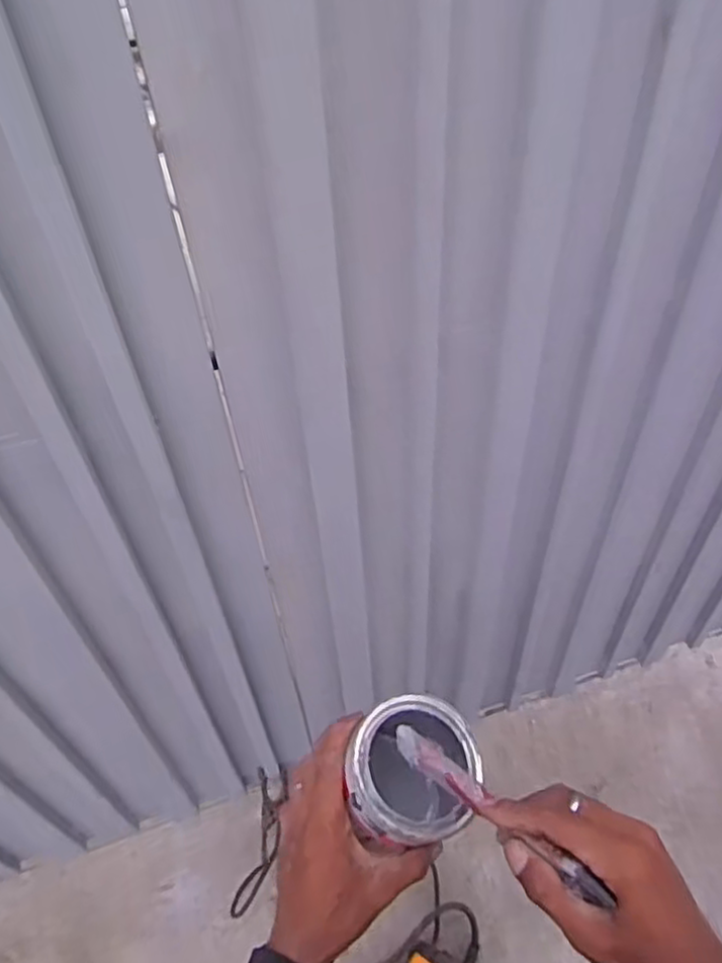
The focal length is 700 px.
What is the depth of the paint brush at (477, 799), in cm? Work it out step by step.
Edges: (395, 732), (616, 907)
Real span across the line of sight ≈ 18.6 cm
Apparent span = √((616 − 395)² + (907 − 732)²) = 282 px
Depth = focal length × real span / apparent span = 700 × 18.6 / 282 = 46.2 cm
